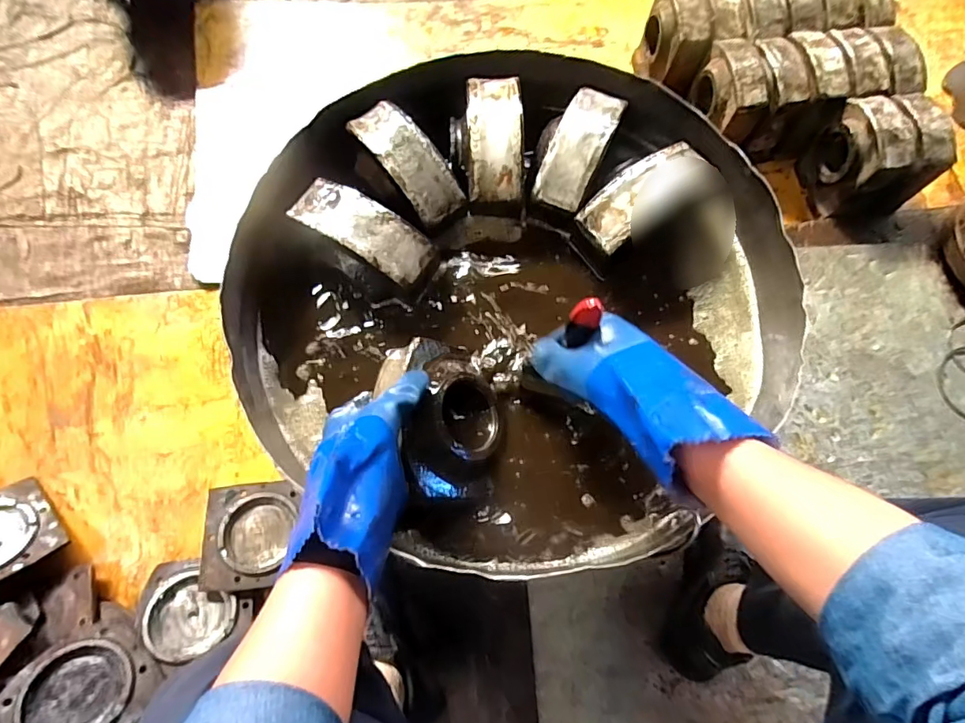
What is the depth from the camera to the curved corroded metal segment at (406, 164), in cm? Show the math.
Edges: (369, 110), (452, 214)
Physical span across the view ≈ 15.2 cm
Span in the image = √((452 − 369)² + (214 − 110)²) = 133 px
Focal length ≈ 510 px
Depth = focal length × physical span / span in the image = 510 × 15.2 / 133 = 58.3 cm
